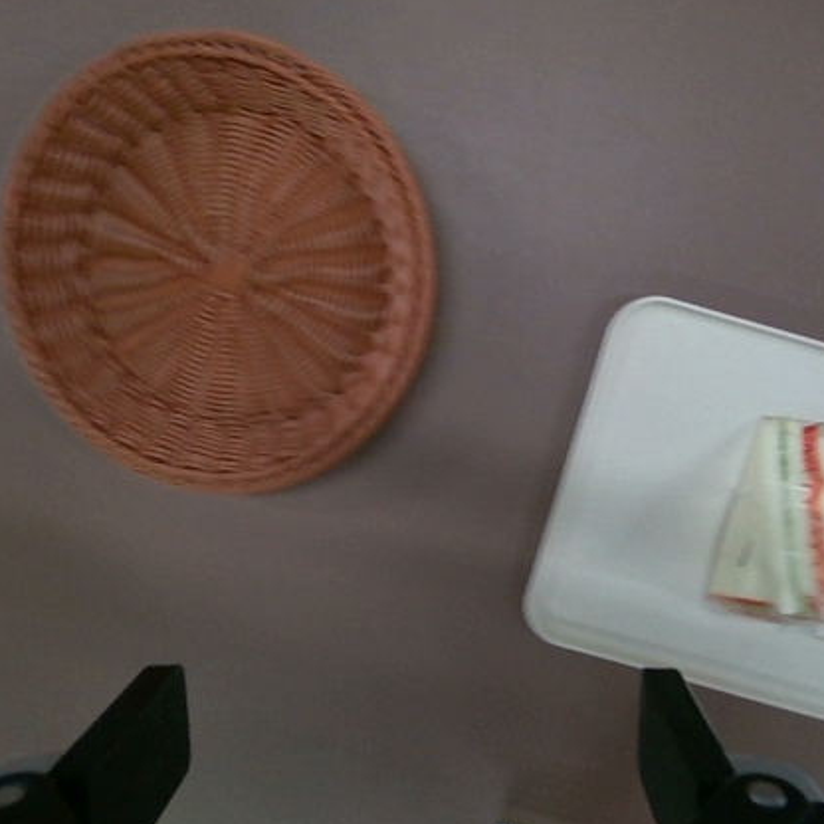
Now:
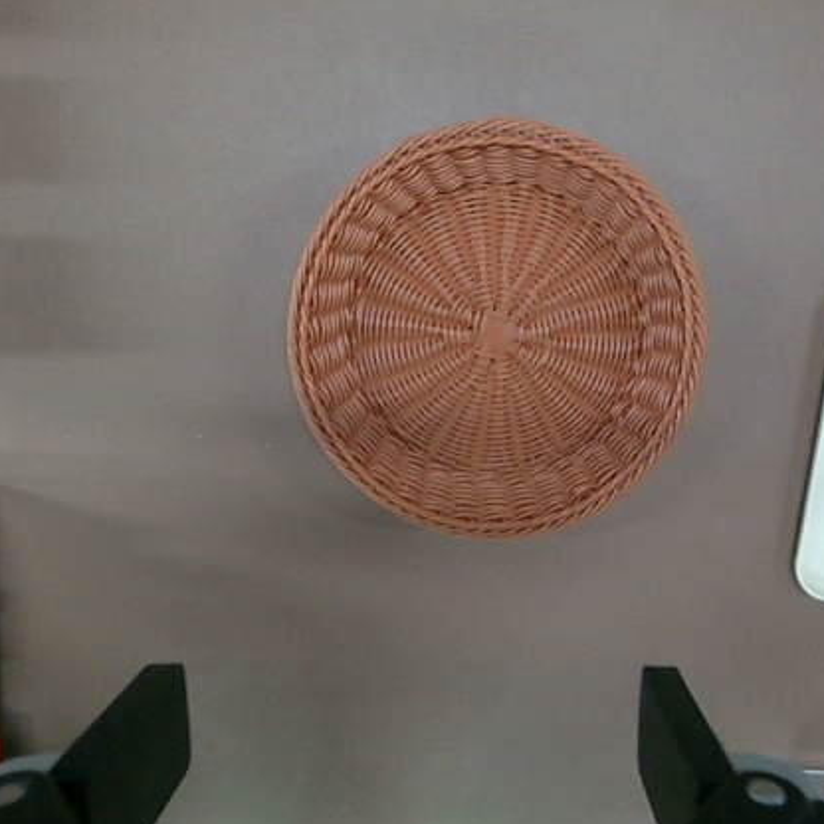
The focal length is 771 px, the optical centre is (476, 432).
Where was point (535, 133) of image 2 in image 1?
[274, 54]
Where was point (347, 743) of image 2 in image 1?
[31, 683]
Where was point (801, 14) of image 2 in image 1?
out of view
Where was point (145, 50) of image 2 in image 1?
out of view
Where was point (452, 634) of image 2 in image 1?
[154, 590]
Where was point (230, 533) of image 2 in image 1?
out of view
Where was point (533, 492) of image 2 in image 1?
[245, 449]
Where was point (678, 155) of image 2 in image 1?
[458, 119]
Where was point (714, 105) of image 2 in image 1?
[503, 73]
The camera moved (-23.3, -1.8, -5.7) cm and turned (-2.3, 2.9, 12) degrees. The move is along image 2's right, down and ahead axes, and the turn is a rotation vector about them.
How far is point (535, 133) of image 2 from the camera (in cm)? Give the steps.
Same point in image 1: (274, 54)
Lens distortion: small
With the camera's turn undone = (274, 54) rotated by (2.3, -2.9, -12) degrees = (147, 65)
Shift in x = 147 - 535 = -388 px
Pixels from centre = 147 - 476 = -329 px
Depth = (focal length * move right - pixels from centre * move ahead) / shift = (771 * (-23.3) - (-329) * (-5.7)) / (-388) = (-17964.3 - 1875.3) / (-388) = -19839.6 / (-388) = 51.1 cm
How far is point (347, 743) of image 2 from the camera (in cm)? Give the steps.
Same point in image 1: (31, 683)
Lens distortion: small
With the camera's turn undone = (31, 683) rotated by (2.3, -2.9, -12) degrees = (45, 748)
Shift in x = 45 - 347 = -302 px
Pixels from centre = 45 - 476 = -431 px
Depth = (focal length * move right - pixels from centre * move ahead) / shift = (771 * (-23.3) - (-431) * (-5.7)) / (-302) = (-17964.3 - 2456.7) / (-302) = -20421 / (-302) = 67.6 cm
